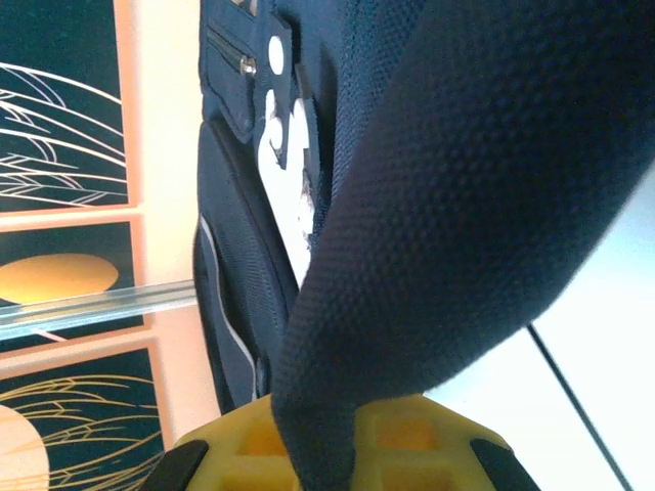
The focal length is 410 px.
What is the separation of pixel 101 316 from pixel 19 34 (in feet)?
1.704

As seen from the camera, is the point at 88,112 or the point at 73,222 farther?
the point at 73,222

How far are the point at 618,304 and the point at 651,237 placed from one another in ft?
0.076

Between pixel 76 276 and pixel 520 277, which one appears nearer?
pixel 520 277

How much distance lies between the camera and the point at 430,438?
0.067 m

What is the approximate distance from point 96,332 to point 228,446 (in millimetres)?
792

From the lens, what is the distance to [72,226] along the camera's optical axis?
1.838 feet

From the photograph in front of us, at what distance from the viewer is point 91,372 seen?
69.5 centimetres

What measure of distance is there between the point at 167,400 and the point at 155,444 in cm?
7.2

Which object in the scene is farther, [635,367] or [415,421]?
[635,367]

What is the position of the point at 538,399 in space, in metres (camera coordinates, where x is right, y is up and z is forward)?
(0.083, -0.059, 0.157)

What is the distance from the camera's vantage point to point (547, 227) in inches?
1.74

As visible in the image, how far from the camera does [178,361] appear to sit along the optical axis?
751 mm

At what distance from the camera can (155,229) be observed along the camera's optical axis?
62.6cm

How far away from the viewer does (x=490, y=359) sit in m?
0.176

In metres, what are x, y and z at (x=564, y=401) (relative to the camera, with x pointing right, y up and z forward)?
(0.088, -0.056, 0.148)

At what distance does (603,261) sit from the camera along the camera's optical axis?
5.10 inches

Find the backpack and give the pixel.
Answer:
[241,266]
